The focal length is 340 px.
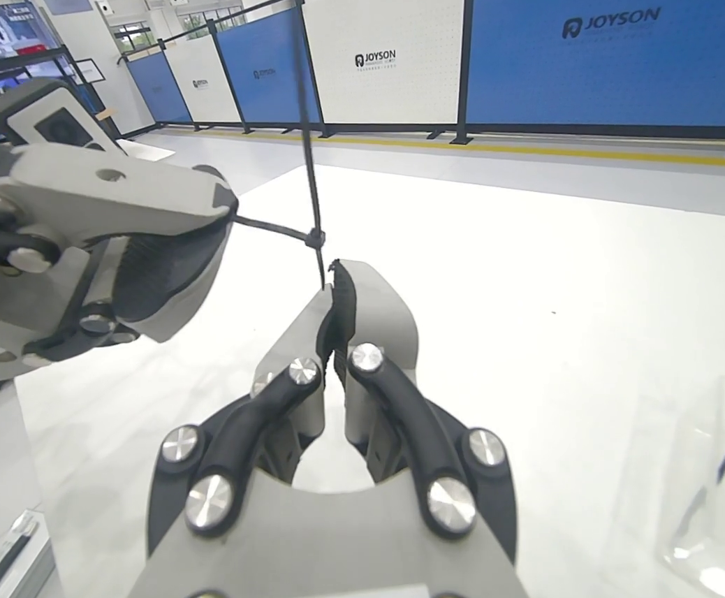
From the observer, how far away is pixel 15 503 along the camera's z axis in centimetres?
87.8

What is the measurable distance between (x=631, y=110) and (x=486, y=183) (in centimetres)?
85.6

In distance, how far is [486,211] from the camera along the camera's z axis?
0.42m

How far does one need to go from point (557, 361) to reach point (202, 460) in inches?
10.23

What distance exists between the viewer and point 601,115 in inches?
73.56

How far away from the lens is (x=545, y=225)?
0.38m

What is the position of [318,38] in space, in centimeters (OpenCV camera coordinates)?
(-35.6, -216.3, 249.9)

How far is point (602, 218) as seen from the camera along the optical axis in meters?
0.37

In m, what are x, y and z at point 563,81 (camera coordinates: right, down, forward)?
(1.180, -1.281, 1.875)

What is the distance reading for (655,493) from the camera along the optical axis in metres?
0.18

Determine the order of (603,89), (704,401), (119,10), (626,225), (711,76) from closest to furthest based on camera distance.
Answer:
1. (704,401)
2. (626,225)
3. (711,76)
4. (603,89)
5. (119,10)

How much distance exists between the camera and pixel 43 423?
25.8cm

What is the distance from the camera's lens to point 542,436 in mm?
212

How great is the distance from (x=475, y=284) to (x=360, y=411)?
0.27 m

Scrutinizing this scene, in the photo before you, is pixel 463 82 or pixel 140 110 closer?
pixel 463 82

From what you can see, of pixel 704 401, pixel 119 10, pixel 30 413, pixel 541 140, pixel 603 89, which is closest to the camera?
pixel 704 401

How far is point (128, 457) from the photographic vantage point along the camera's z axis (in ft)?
0.75

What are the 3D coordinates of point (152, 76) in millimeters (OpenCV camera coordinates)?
(-2699, -2887, 3758)

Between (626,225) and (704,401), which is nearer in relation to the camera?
(704,401)

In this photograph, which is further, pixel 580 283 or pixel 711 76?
pixel 711 76

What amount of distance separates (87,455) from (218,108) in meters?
4.39

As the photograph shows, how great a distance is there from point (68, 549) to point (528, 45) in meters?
2.63

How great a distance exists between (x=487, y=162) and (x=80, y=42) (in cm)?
490.7
